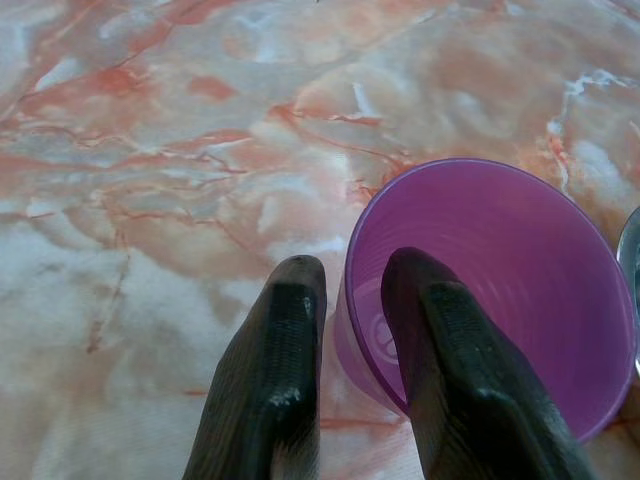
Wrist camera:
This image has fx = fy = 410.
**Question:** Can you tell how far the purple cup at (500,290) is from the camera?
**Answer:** ~147 millimeters

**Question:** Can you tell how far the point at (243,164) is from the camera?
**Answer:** ~212 millimeters

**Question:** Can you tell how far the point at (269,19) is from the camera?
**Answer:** ~283 millimeters

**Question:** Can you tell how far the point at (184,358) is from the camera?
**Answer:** ~157 millimeters

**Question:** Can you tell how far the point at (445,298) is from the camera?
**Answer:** ~71 millimeters

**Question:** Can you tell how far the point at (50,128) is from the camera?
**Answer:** ~205 millimeters

